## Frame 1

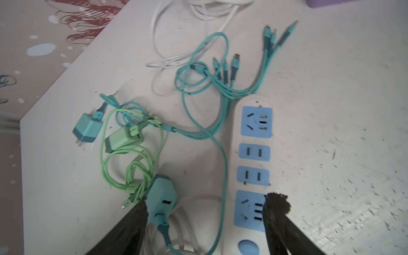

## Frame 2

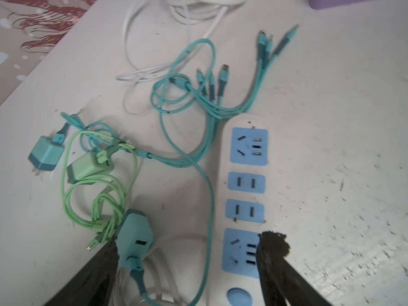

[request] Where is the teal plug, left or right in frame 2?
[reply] left
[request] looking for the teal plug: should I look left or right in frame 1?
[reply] left
